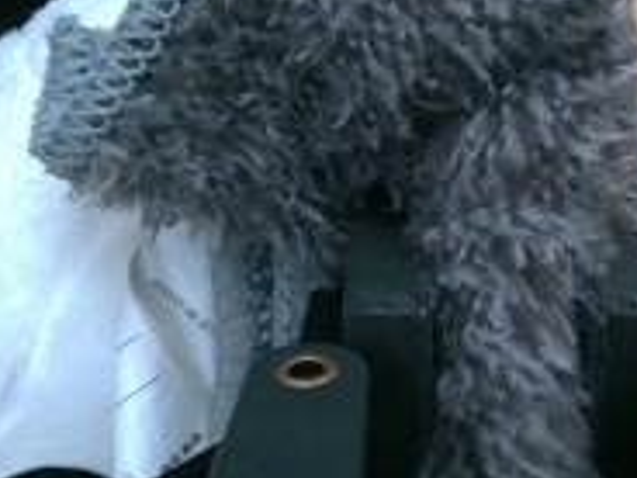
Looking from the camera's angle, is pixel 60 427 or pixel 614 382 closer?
pixel 614 382

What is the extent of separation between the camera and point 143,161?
0.310ft

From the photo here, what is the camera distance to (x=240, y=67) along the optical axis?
0.301ft

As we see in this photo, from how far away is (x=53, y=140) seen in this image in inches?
3.77

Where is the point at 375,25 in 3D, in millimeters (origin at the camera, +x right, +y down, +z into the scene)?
(7, -25, 86)

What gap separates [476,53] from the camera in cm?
8.4

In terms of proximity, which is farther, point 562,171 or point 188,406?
point 188,406

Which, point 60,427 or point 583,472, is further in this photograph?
point 60,427

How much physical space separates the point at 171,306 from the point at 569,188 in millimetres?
59

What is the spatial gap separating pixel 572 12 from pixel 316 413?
0.175 ft

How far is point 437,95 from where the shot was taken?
0.09 m

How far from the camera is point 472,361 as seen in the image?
78 mm

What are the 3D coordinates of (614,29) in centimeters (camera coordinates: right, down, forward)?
(3.5, -2.5, 8.4)

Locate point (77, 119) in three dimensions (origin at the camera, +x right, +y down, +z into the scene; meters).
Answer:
(-0.029, -0.015, 0.095)

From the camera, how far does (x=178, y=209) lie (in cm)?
9.7

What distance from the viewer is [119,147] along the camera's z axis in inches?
3.71

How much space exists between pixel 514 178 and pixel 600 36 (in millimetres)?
20

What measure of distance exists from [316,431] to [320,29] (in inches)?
1.83

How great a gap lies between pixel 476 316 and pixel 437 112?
0.082 feet

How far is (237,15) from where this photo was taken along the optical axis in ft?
0.30
